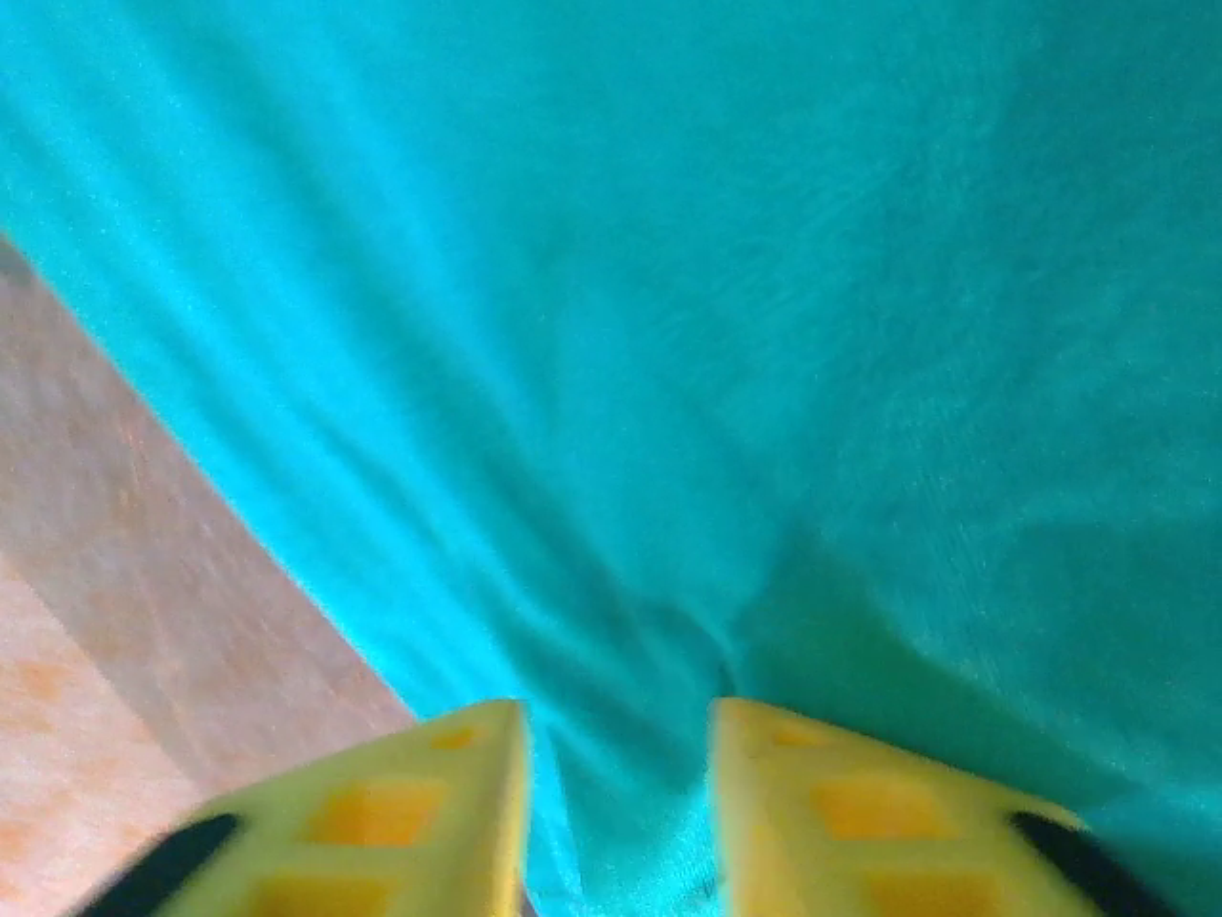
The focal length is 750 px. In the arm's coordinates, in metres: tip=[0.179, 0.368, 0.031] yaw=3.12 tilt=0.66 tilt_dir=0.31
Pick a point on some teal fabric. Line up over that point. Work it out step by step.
Teal fabric: pixel (655, 358)
Where the gripper would land: (660, 685)
Gap right in the image ≈ -0.006 m
Gap up in the image ≈ 0.046 m
Image right, in the arm's axes = (cos(yaw), sin(yaw)) = (cos(3.12), sin(3.12)) = (-1.000, 0.022)
Image up, in the arm's axes = (-sin(yaw), cos(yaw)) = (-0.022, -1.000)
Move = gap right × image right + gap up × image up = -0.006 × (-1.000, 0.022) + 0.046 × (-0.022, -1.000) = (0.005, -0.046) m
Goal = tip + move = (0.179, 0.368) + (0.005, -0.046) = (0.184, 0.322) m
Length of the move = √(0.005² + (-0.046)²) = 0.046 m
Lined up already (within 0.02 m)? 0.046 ≥ 0.02, so no
